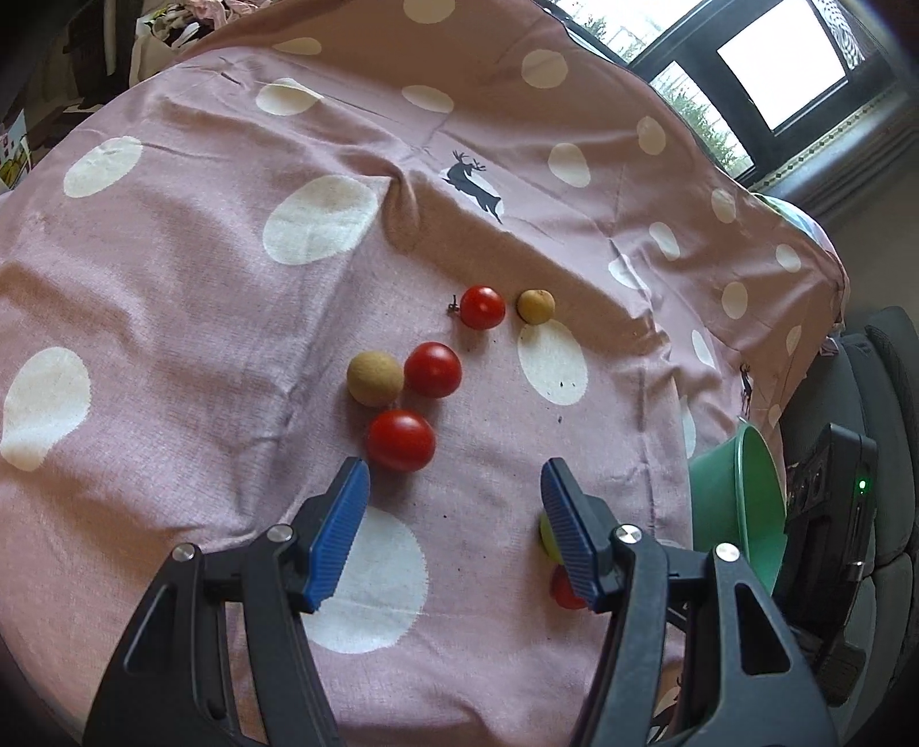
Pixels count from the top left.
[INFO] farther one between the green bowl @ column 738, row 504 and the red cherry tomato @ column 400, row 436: the green bowl
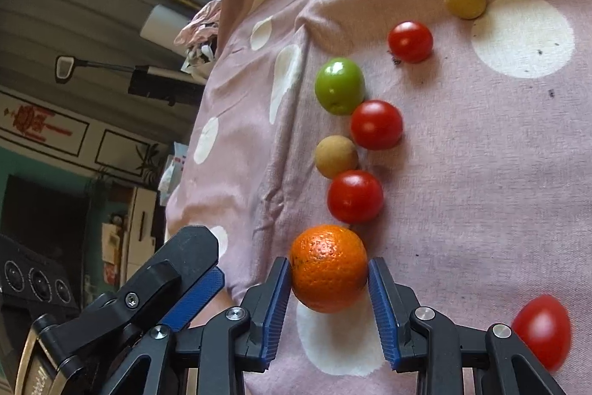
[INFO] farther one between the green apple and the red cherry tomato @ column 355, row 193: the green apple
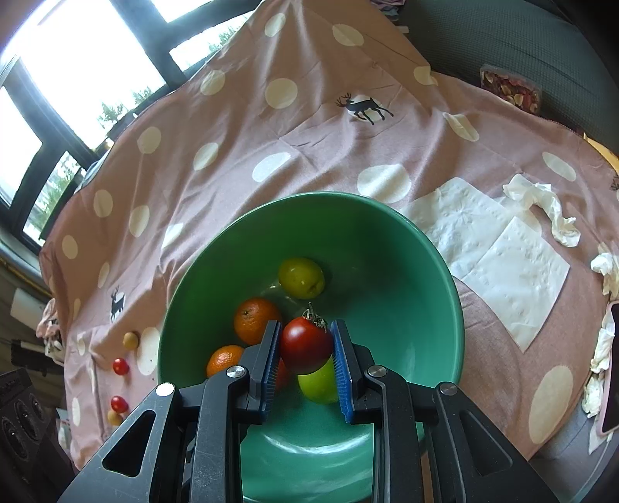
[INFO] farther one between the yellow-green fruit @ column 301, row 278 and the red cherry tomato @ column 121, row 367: the red cherry tomato
